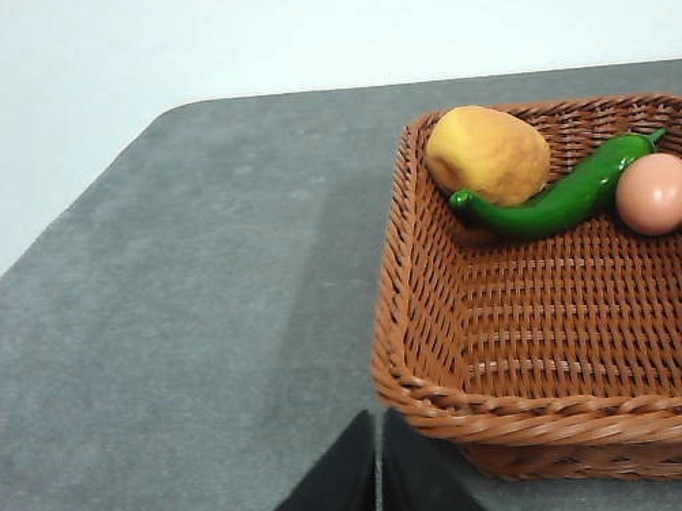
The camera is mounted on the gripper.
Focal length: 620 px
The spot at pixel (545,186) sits 38.3 cm from the camera.
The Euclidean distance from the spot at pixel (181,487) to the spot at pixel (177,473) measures 0.8 cm.
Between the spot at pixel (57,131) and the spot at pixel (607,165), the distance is 63.8 cm.
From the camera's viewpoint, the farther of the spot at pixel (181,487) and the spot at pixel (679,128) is the spot at pixel (679,128).
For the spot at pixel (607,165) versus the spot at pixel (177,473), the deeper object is the spot at pixel (607,165).
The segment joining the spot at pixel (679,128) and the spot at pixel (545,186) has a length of 9.5 cm.
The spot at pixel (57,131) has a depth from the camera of 76.2 cm.
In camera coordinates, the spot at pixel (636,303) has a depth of 31.0 cm.
